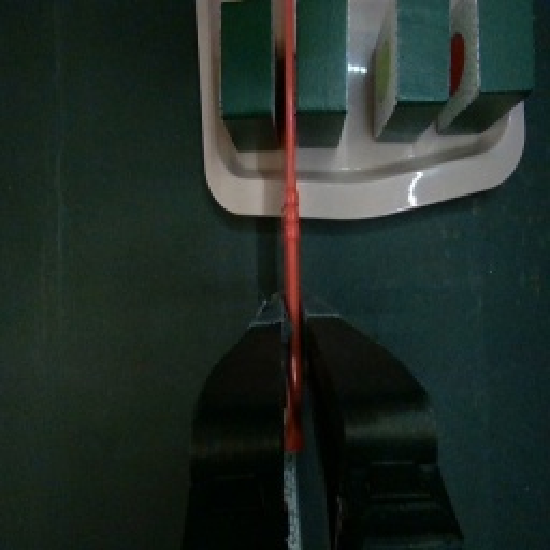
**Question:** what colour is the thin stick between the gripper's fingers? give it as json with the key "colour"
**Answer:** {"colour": "red"}

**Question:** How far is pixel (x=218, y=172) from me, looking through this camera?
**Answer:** The camera is separated from pixel (x=218, y=172) by 17.6 centimetres.

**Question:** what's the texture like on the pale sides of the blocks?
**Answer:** rough and speckled

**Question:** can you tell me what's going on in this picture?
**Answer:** a dark two-fingered gripper is holding a long thin stick, pointing away over a shiny pale tray. several green-edged blocks are standing in the tray, which sits on a dark surface.

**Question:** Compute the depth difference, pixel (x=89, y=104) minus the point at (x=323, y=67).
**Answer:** From the viewpoint, pixel (x=89, y=104) is farther than the point at (x=323, y=67) by approximately 5.1 centimetres.

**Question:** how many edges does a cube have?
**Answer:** twelve edges

